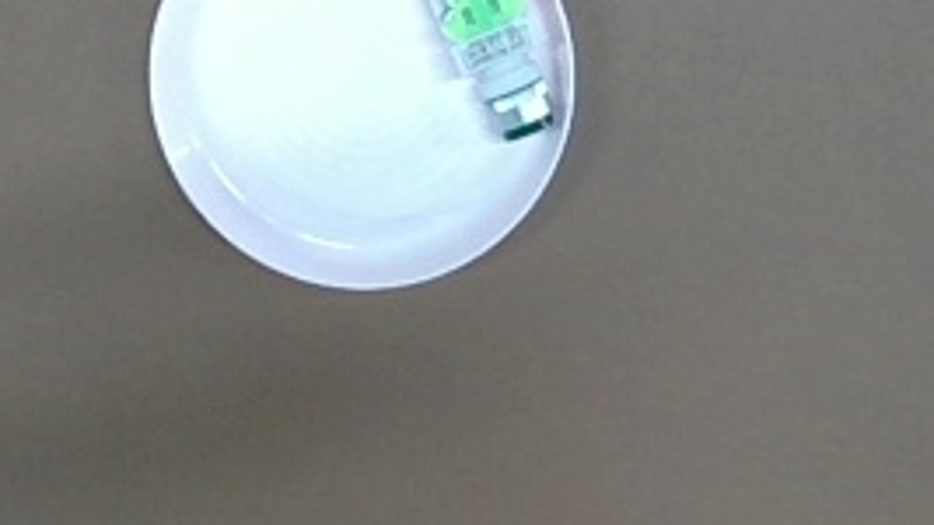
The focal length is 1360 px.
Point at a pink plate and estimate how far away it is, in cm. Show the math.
Pixel: (309, 117)
Edges: (148, 78), (575, 78)
Apparent span = 575 − 148 = 427 px
Actual span ≈ 18.5 cm
Distance from the camera = focal length × actual span / apparent span = 1360 × 18.5 / 427 = 58.9 cm
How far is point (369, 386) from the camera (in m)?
0.629
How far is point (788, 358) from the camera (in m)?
0.620
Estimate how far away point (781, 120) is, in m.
0.600
